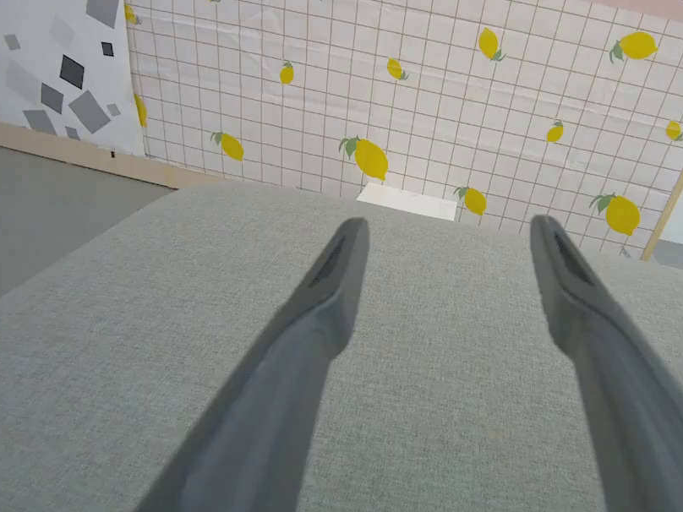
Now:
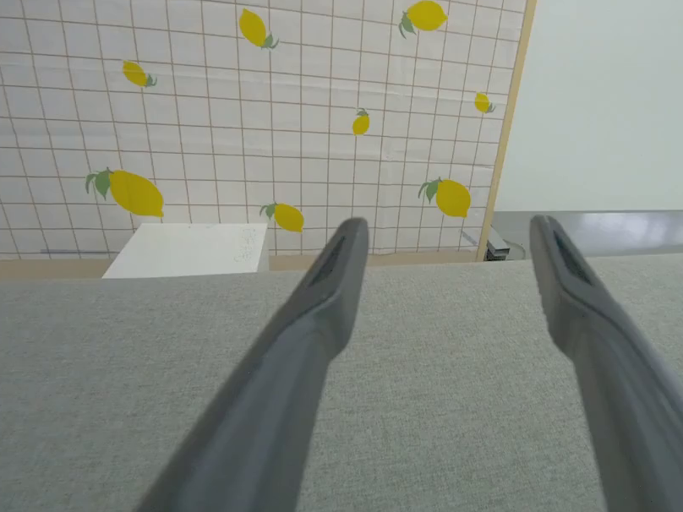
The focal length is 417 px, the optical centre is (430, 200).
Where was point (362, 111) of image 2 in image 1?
[558, 122]
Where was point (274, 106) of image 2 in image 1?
[488, 108]
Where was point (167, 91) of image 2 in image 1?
[413, 85]
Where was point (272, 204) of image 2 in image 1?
[465, 187]
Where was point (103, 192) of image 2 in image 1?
[349, 153]
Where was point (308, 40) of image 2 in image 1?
[528, 57]
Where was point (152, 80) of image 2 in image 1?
[405, 75]
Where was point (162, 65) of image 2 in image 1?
[415, 65]
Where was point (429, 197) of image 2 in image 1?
[600, 209]
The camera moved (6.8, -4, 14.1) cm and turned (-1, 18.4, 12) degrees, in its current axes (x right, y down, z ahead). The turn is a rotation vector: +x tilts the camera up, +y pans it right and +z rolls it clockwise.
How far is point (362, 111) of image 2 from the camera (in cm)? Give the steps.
Match in image 1: (558, 122)
Lens distortion: small
Corrected for the turn = (558, 122) rotated by (1, -18.4, -12) degrees = (403, 107)
Disparity in x = 403 − 362 = 41 px
Pixels from centre = 403 − 430 = -27 px
Depth = (focal length × move right − pixels from centre × move ahead) / disparity = (417 × 6.8 − (-27) × 14.1) / 41 = (2835.6 − (-380.7)) / 41 = 3216.3 / 41 = 78.4 cm
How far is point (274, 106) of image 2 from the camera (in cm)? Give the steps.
Match in image 1: (488, 108)
Lens distortion: small
Corrected for the turn = (488, 108) rotated by (1, -18.4, -12) degrees = (332, 103)
Disparity in x = 332 − 274 = 58 px
Pixels from centre = 332 − 430 = -98 px
Depth = (focal length × move right − pixels from centre × move ahead) / disparity = (417 × 6.8 − (-98) × 14.1) / 58 = (2835.6 − (-1381.8)) / 58 = 4217.4 / 58 = 72.7 cm
